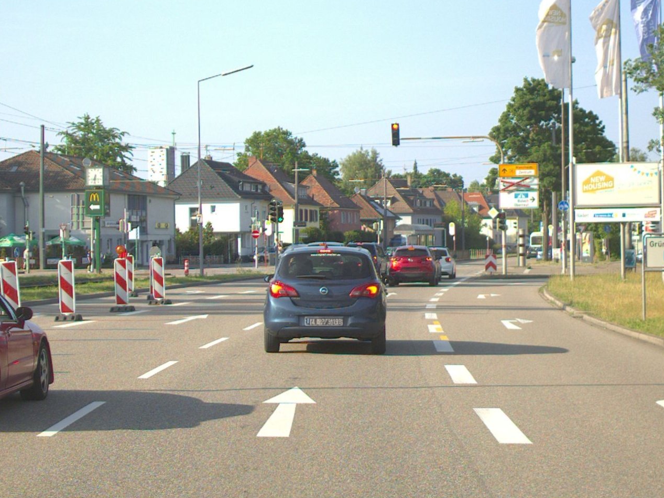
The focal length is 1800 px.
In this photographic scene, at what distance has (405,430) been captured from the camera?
48.5ft

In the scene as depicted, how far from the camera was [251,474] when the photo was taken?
39.0 ft

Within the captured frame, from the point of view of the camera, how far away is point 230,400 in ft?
57.0

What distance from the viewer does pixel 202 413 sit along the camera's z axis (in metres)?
16.0

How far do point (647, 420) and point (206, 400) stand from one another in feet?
14.0

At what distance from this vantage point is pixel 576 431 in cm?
1479

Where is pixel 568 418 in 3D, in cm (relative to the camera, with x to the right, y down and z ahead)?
(208, 148, 1585)

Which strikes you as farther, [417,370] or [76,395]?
[417,370]

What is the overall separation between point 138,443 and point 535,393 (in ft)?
19.8

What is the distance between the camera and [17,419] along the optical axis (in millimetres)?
15261

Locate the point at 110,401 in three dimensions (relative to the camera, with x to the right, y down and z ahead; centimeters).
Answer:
(-209, 143, 1694)

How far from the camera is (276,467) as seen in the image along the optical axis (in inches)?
480

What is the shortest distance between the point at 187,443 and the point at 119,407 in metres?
2.91

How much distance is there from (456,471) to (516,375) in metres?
8.90

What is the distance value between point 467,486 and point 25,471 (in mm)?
2940

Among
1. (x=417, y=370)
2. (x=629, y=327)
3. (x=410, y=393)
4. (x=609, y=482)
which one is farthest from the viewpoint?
(x=629, y=327)

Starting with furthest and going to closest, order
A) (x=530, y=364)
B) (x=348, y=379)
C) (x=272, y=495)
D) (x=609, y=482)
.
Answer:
(x=530, y=364), (x=348, y=379), (x=609, y=482), (x=272, y=495)

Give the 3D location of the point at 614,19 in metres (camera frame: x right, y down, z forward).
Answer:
(10.54, -8.50, 67.20)

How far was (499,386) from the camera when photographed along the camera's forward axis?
19165 mm

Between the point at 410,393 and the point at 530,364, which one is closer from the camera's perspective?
the point at 410,393

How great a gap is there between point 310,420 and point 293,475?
3.66 m

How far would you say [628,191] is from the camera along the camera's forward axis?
212ft

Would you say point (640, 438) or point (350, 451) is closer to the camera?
point (350, 451)
